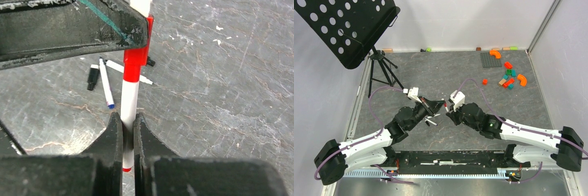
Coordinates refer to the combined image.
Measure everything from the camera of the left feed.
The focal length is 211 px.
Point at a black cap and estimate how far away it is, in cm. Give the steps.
Pixel: (93, 77)
Edges: (90, 90), (96, 64)
Size in the image = √((96 - 90)² + (90 - 64)²) = 27 px
True size ≈ 4.1 cm
Distance = focal length · true size / size in the image = 211 · 4.1 / 27 = 32.0 cm
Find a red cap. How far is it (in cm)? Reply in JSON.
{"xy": [136, 63], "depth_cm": 10.3}
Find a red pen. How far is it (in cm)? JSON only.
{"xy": [129, 97], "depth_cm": 11.3}
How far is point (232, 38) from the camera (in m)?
0.330
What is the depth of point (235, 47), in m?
0.325
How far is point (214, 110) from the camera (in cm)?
30.3
